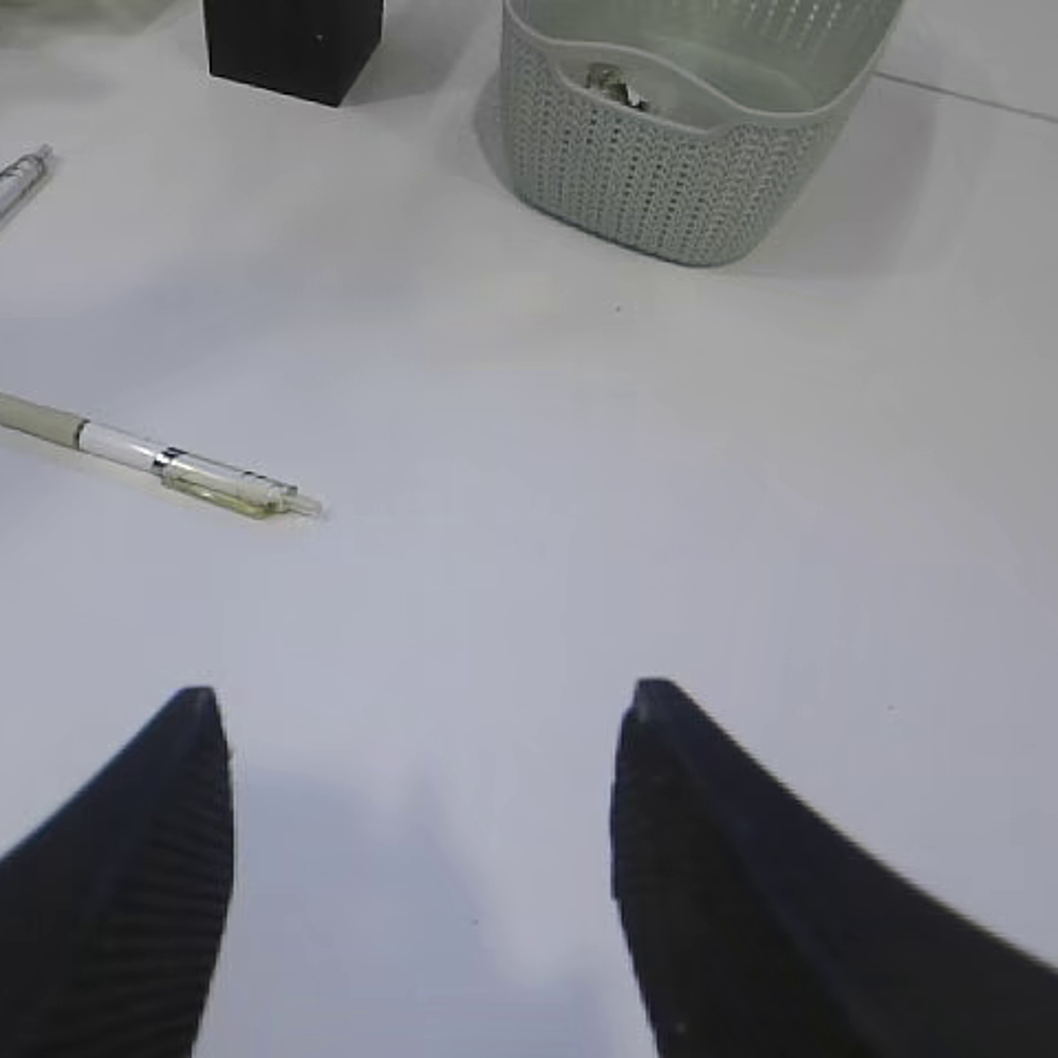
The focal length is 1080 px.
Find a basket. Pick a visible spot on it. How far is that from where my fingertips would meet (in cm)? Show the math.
Where the fingertips would meet: at (418, 713), depth ≈ 12.1 cm
Basket: at (668, 122), depth ≈ 43.2 cm
Forward = object depth − fingertip depth = 43.2 − 12.1 = 31.1 cm
Right of the fingertips ≈ 9.6 cm
Down from the fingertips ≈ -17.0 cm
Total distance = √(forward² + right² + down²) = √(31.1² + 9.6² + (-17.0)²) = 36.7 cm
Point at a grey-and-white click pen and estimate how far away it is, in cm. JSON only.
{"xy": [252, 494], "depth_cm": 39.7}
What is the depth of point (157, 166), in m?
0.52
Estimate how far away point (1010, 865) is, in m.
0.34
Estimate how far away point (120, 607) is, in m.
0.38
